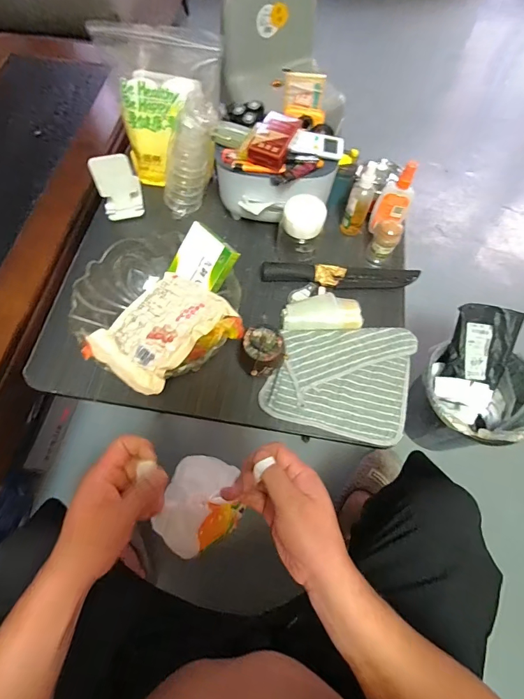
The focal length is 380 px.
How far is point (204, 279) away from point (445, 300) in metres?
1.17

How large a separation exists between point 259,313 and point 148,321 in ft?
0.65

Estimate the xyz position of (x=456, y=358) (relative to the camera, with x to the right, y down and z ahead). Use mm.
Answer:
(440, 21, 852)

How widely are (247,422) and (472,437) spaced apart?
51.8 centimetres

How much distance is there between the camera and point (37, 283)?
60.8 cm

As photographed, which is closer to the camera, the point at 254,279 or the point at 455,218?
the point at 254,279

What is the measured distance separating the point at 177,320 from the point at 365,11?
102.97 inches

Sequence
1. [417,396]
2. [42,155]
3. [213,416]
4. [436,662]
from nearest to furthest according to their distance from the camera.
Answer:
[436,662], [213,416], [42,155], [417,396]

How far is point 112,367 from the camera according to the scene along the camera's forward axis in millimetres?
477

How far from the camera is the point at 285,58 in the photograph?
122.7 cm

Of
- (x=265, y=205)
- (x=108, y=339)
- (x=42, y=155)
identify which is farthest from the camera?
(x=42, y=155)

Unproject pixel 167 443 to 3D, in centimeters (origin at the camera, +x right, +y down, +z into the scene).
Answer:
(-26.7, 26.7, 106.5)

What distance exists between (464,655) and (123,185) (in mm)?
865

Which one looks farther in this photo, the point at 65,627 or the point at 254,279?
the point at 254,279

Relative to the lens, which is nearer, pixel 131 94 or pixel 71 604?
pixel 71 604

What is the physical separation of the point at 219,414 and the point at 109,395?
0.553ft

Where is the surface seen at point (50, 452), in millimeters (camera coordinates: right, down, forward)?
(-557, 271, 989)

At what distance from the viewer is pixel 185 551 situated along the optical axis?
1.351 feet

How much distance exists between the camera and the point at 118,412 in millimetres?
1018

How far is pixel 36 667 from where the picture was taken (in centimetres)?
32.2

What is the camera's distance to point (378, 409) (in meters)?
0.57

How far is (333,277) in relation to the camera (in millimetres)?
654

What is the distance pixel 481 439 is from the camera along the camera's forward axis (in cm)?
79.7
